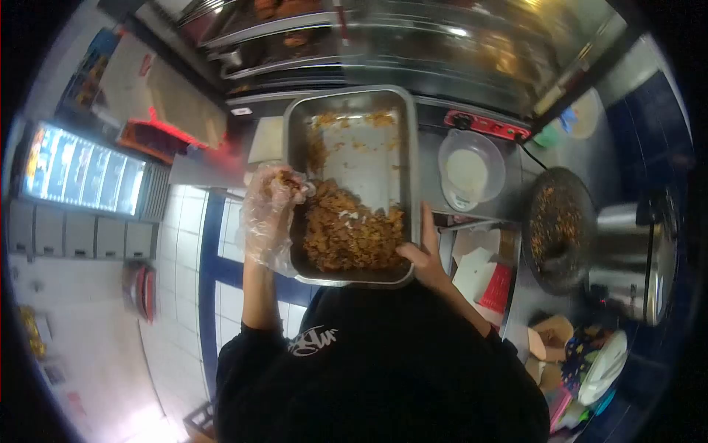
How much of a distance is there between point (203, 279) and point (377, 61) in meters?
1.86

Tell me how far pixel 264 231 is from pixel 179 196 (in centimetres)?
186.1

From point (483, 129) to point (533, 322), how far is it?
562 millimetres

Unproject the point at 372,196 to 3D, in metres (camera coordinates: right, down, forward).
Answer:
(0.030, -0.040, 0.385)

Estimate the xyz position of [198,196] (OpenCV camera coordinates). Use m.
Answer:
(-1.256, -0.188, 1.498)

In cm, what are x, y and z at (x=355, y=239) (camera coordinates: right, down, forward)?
(0.0, 3.3, 38.4)

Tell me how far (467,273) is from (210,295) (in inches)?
70.06

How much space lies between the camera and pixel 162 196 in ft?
4.79

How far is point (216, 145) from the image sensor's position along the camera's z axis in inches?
20.52

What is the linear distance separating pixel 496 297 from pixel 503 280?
0.233 ft

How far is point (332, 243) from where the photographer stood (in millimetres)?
386

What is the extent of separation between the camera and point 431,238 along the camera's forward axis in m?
0.32

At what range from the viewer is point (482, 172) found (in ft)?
1.57

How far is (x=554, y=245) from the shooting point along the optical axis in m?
0.44

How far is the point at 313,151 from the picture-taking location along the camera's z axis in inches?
15.48

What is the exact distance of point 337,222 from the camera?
0.39 m

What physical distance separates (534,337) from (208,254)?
76.49 inches

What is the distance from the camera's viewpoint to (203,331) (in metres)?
1.46
